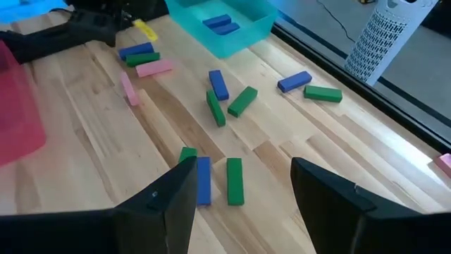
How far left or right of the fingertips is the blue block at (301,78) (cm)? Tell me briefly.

About 14.2 cm right, I think.

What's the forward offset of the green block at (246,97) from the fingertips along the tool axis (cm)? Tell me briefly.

Looks like 35.3 cm.

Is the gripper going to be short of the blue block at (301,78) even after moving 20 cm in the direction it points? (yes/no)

yes

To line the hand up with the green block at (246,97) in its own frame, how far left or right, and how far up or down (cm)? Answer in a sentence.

Go 2.2 cm right and 5.0 cm down.

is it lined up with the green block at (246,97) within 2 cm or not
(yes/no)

no

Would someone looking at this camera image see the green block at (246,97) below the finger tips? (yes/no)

No.

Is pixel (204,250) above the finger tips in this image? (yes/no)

No.

